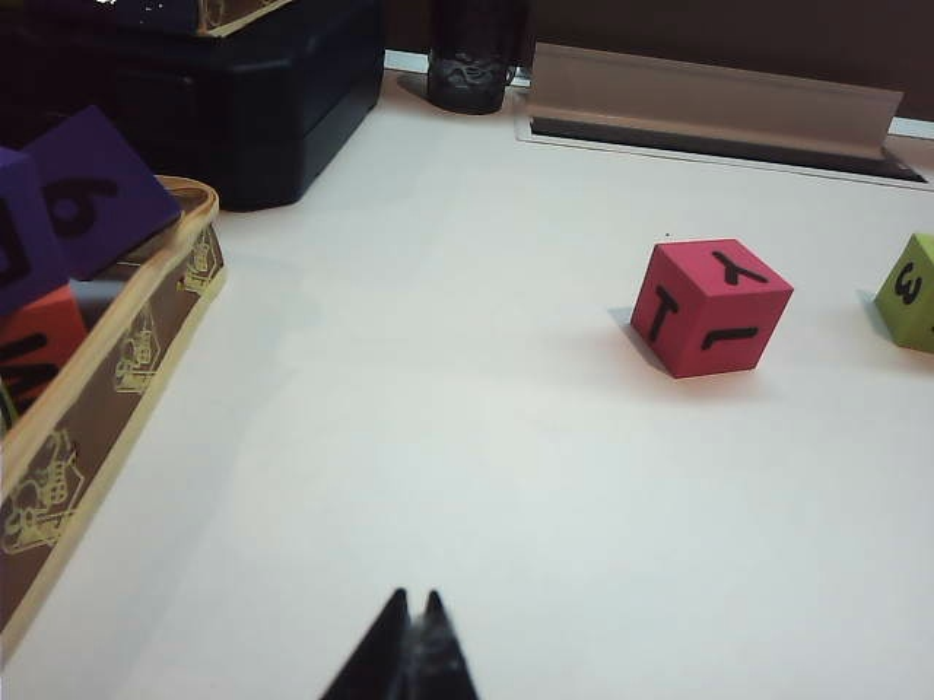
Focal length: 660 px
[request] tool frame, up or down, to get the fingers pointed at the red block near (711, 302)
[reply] down
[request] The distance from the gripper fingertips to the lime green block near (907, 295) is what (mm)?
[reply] 398 mm
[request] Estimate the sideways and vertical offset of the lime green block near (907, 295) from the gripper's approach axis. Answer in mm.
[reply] right by 256 mm / down by 80 mm
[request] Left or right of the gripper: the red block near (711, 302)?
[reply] right
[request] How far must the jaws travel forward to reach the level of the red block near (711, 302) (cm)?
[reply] 22.0 cm
